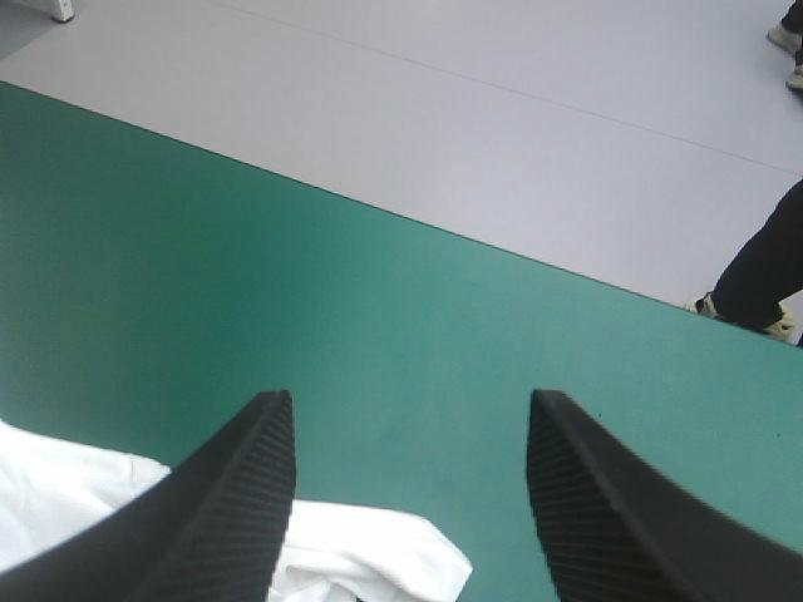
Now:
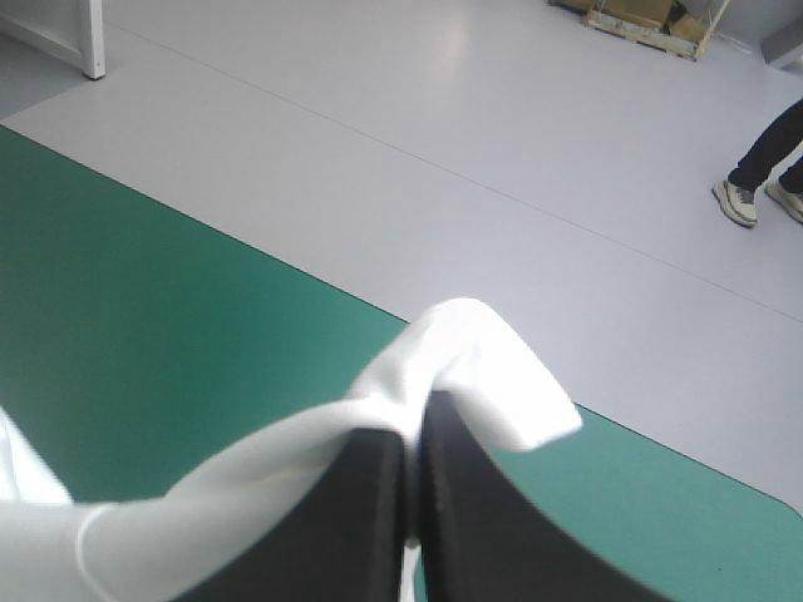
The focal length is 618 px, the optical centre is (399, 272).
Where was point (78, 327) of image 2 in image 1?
[60, 265]
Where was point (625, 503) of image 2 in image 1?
[670, 383]
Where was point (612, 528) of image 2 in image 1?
[659, 410]
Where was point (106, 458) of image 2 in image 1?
[107, 396]
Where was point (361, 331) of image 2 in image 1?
[368, 237]
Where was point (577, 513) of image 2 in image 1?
[619, 399]
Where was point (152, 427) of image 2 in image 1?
[153, 359]
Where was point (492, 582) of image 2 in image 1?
on the gripper
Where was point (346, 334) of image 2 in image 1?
[352, 241]
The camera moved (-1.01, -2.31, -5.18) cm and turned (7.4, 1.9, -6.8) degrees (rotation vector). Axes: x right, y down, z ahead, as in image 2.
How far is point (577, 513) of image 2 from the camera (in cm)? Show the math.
Match in image 1: (619, 399)
Lens distortion: small
Without the rotation = (619, 399) rotated by (-7.4, -1.9, 6.8) degrees = (582, 508)
Parallax in x = 582 − 577 = 5 px, too small to triangulate
Depth by eye ≈ 52.7 cm
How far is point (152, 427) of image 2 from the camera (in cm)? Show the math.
Match in image 1: (153, 359)
Lens distortion: small
Without the rotation = (153, 359) rotated by (-7.4, -1.9, 6.8) degrees = (109, 411)
Parallax in x = 109 − 152 = -43 px
Pixels from centre = 109 − 399 = -290 px
Depth = (focal length × move right − pixels from centre × move ahead) / parallax = (618 × (-1.01) − (-290) × (-5.18)) / (-43) = (-624.18 − 1502.2) / (-43) = -2126.38 / (-43) = 49.5 cm
